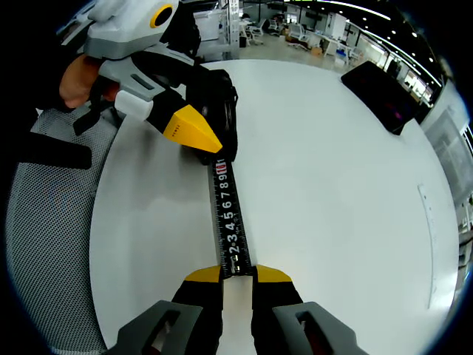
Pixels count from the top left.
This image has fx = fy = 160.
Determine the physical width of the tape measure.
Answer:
2.2 centimetres
